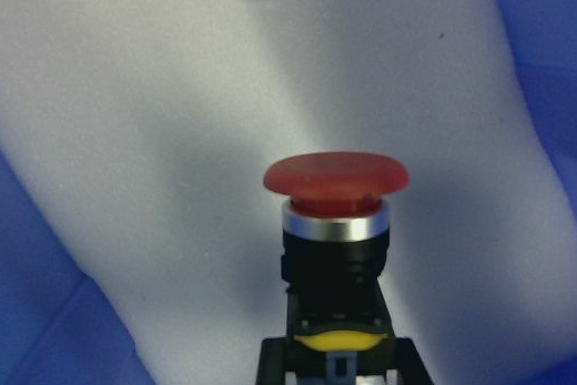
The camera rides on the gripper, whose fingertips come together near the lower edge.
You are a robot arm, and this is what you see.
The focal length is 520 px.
wrist camera vertical offset from the gripper axis to the blue bin at <33, 343>
0.012 m up
The red-capped button at <330, 183>: nearer than 0.1 m to the end effector's fingertips?
yes
